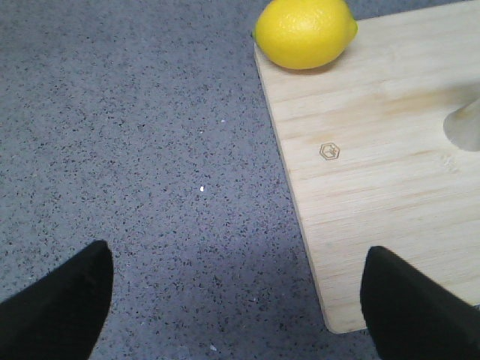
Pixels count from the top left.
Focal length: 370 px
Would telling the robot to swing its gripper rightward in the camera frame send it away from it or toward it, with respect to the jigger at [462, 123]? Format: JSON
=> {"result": "toward it"}
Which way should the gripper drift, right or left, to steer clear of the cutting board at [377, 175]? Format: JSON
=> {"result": "left"}
